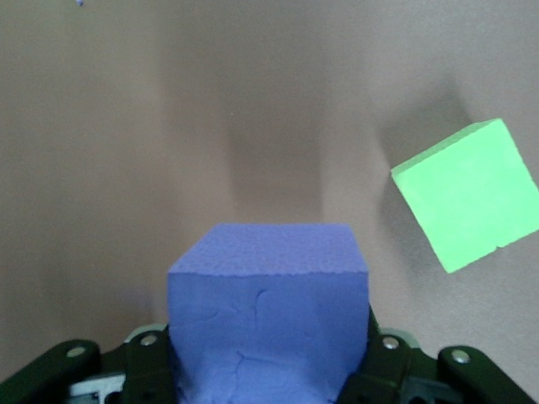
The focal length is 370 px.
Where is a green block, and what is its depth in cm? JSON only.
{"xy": [469, 190], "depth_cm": 18.9}
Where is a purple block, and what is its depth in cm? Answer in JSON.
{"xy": [269, 298], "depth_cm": 10.7}
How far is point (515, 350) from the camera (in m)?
0.248
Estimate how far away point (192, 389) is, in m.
0.111
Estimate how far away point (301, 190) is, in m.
0.268
